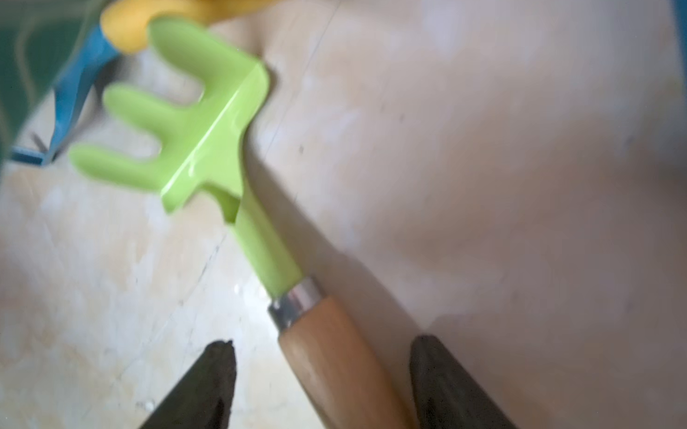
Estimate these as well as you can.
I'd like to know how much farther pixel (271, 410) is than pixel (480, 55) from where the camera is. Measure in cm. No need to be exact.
4
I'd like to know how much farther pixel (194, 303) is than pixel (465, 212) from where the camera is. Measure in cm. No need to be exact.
4
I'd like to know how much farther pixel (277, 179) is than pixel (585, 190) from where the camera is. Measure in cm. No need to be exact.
3
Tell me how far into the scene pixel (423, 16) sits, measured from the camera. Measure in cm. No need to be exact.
9
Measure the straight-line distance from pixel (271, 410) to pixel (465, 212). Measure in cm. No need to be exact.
10
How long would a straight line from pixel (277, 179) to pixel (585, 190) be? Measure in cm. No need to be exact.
9
